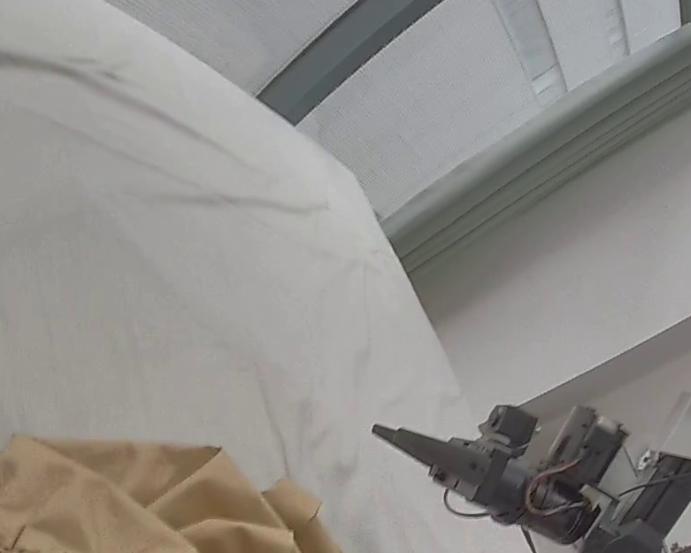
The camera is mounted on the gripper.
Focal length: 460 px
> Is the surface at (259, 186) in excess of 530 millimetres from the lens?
yes
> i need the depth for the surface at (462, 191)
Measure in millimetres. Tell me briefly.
Looks like 1893 millimetres.
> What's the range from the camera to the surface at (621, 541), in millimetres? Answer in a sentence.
It's 318 millimetres away.
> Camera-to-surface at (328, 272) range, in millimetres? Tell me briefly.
Around 884 millimetres.
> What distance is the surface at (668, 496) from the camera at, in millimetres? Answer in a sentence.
It's 327 millimetres away.
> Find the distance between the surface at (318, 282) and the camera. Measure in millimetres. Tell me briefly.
About 806 millimetres.
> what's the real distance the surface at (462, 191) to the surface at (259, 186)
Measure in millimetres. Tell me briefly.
Estimated: 1207 millimetres.
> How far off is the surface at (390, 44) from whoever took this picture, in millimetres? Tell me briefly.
Somewhere near 1439 millimetres.
